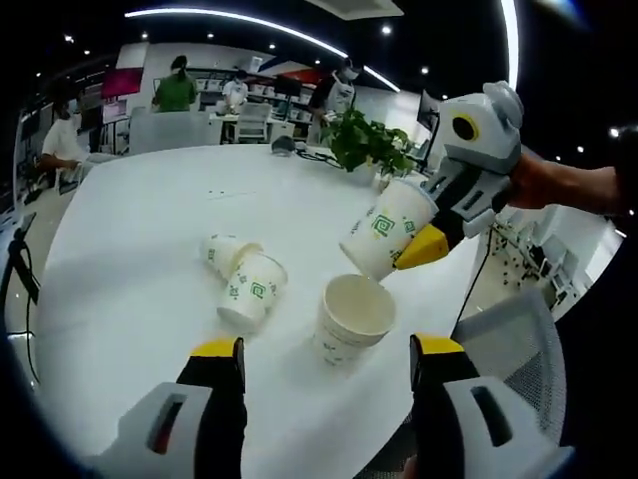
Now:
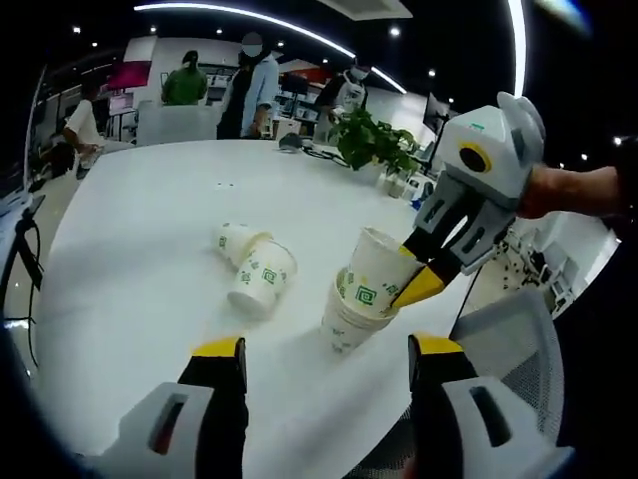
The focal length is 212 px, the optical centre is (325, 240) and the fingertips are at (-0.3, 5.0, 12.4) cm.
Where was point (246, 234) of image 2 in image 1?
[234, 246]
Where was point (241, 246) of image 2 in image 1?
[229, 259]
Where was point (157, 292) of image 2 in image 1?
[149, 306]
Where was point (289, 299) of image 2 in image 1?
[280, 311]
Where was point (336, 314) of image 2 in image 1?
[326, 331]
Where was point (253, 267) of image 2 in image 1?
[241, 281]
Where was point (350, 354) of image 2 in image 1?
[344, 366]
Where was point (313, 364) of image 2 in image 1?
[306, 378]
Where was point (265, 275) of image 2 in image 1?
[254, 289]
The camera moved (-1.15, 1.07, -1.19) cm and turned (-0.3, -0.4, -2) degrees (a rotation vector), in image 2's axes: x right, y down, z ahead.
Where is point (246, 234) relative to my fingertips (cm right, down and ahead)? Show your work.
Match in image 1: (234, 246)
Lens distortion: too large to triangulate
Depth: about 27.7 cm
Right of the camera: about -10.8 cm
Down from the camera: about -0.8 cm
From the fingertips = (right, down, depth) - fingertips = (-10.8, -0.8, 27.7) - (-0.3, 5.0, 12.4) = (-10.5, -5.8, 15.3) cm
If I closed now, would that point be between the fingertips? no
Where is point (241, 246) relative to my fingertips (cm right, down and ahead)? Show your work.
Match in image 1: (229, 259)
Lens distortion: too large to triangulate
Depth: about 26.6 cm
Right of the camera: about -11.1 cm
Down from the camera: about 0.8 cm
From the fingertips = (right, down, depth) - fingertips = (-11.1, 0.8, 26.6) - (-0.3, 5.0, 12.4) = (-10.8, -4.2, 14.2) cm
If I closed now, would that point be between the fingertips? no
